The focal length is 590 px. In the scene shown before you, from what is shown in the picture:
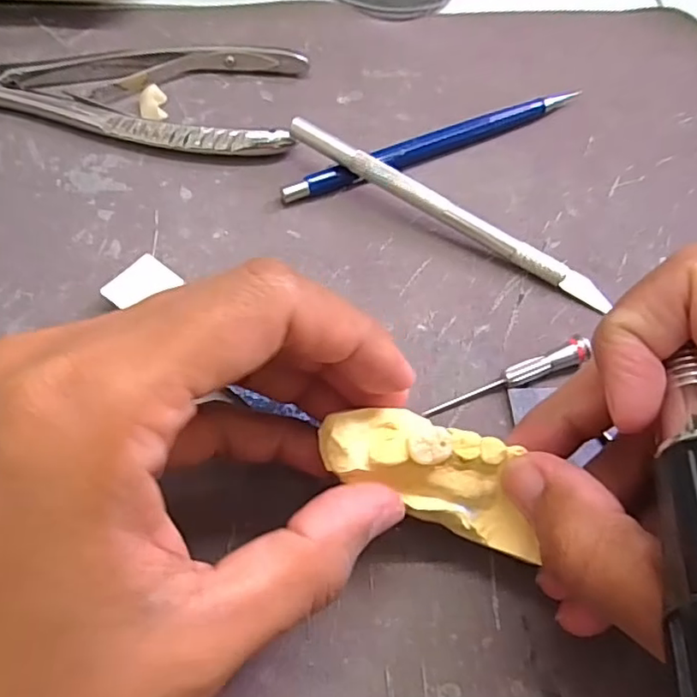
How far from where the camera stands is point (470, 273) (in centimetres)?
21.1

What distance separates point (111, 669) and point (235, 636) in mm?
23

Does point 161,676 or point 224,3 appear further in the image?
point 224,3

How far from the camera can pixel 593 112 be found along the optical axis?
260mm

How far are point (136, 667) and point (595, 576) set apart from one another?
0.089 metres

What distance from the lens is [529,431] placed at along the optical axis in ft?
0.515

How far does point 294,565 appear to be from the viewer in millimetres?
123

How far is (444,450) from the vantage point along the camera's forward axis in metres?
0.145

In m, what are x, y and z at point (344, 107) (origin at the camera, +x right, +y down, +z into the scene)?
(-0.002, -0.105, 0.254)

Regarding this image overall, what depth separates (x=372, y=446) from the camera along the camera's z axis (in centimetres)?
14.1

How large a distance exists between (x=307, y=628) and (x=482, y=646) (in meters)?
0.045

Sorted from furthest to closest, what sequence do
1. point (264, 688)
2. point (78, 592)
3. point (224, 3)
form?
1. point (224, 3)
2. point (264, 688)
3. point (78, 592)

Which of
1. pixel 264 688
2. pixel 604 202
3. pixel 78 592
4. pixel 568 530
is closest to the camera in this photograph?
pixel 78 592

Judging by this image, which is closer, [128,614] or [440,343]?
[128,614]

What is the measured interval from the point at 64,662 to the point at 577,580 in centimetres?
9.7

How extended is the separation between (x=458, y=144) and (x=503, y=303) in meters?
0.075

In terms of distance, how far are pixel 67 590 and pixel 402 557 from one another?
0.090 m

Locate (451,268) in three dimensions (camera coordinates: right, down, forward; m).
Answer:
(0.037, -0.029, 0.212)

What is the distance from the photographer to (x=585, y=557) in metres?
0.121

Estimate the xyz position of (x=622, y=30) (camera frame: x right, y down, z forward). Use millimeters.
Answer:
(137, -159, 291)

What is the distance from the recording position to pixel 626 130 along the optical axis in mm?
254

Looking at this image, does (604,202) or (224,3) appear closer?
(604,202)

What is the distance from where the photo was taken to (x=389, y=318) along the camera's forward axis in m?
0.200
